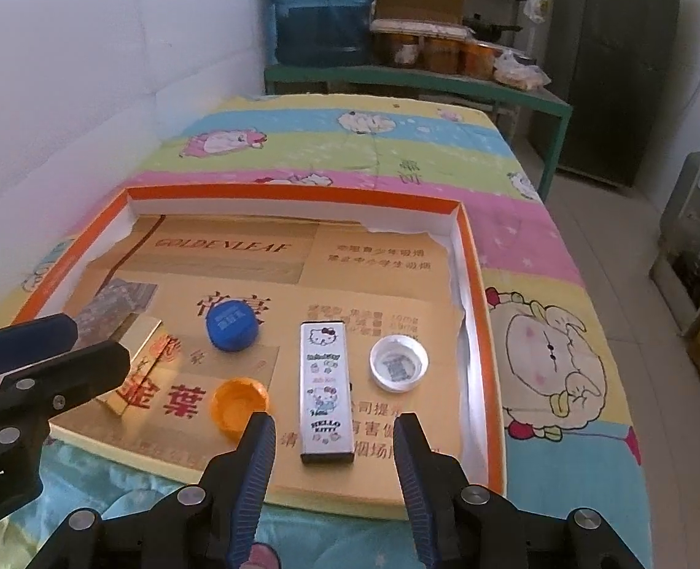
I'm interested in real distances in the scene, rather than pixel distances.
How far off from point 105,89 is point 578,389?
553mm

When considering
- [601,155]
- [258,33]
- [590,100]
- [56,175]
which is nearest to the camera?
[56,175]

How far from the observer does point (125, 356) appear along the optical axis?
0.124 m

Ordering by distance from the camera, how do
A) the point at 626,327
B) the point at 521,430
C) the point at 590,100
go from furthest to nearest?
the point at 590,100
the point at 626,327
the point at 521,430

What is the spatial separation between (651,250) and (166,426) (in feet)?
6.071

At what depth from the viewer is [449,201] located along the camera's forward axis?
0.284m

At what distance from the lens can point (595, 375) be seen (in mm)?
204

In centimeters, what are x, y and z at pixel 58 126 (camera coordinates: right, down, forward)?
(-30.3, -17.9, 28.7)

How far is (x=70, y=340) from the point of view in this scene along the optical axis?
0.141 m

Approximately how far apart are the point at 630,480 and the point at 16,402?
0.911 feet

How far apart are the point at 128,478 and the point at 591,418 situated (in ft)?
0.848

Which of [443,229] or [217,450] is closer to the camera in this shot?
[217,450]

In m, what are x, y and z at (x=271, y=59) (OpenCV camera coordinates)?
(-0.205, -0.622, 0.892)

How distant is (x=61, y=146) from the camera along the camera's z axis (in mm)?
299

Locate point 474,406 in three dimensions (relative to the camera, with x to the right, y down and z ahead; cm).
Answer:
(6.5, 6.1, 18.0)

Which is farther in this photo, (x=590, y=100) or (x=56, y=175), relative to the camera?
(x=590, y=100)

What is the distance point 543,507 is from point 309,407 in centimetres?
12.9

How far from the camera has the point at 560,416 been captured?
0.184 meters

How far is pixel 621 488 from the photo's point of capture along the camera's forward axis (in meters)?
0.147

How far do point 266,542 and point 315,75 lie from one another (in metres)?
0.983

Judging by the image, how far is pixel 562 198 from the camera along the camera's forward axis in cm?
153.9

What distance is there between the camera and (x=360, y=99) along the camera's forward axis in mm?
633

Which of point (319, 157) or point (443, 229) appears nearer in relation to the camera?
point (443, 229)
